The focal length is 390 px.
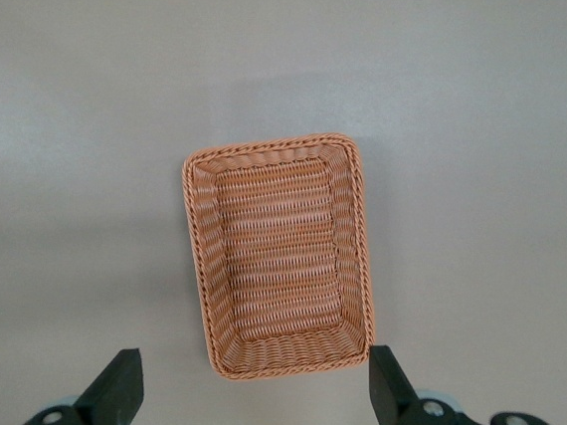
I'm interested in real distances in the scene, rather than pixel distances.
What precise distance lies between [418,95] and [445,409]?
0.541 meters

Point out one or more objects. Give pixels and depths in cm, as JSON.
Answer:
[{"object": "basket", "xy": [281, 252], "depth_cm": 59.4}]

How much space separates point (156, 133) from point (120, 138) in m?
0.055

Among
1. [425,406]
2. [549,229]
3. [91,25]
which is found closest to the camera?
[425,406]

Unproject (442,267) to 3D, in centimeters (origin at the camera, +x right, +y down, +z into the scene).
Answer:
(25.0, 8.6, 60.5)

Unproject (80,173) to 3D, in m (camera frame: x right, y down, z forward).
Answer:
(-0.308, -0.059, 0.579)

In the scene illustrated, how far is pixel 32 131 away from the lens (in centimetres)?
56.9

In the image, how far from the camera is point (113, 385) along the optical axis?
123 mm

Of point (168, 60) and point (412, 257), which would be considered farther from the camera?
point (412, 257)

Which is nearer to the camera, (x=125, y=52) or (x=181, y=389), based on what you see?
(x=125, y=52)

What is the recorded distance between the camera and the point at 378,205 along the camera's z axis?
0.590 metres

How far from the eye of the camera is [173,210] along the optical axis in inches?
23.15

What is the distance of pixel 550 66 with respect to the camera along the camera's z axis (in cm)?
56.4

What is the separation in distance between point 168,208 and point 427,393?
0.512 m

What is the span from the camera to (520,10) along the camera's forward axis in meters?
0.552

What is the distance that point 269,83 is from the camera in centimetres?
56.4

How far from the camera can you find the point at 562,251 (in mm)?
602
